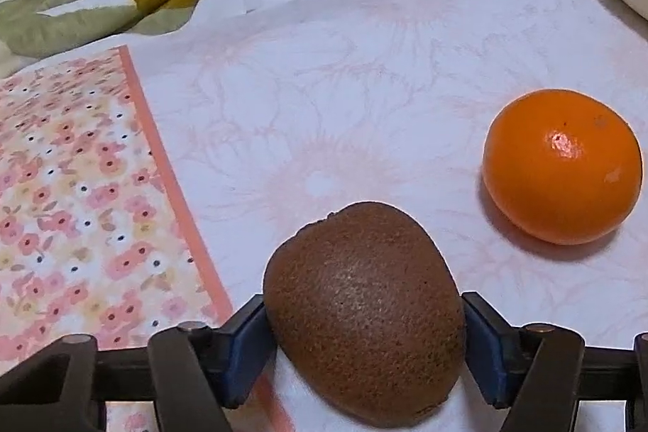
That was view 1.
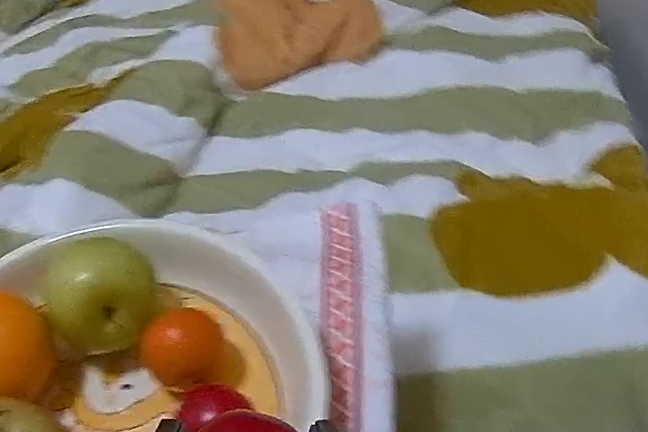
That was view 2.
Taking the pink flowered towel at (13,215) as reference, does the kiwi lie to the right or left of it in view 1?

right

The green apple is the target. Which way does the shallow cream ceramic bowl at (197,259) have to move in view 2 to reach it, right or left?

left

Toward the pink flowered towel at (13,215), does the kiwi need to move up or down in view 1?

up

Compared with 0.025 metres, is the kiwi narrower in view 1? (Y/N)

N

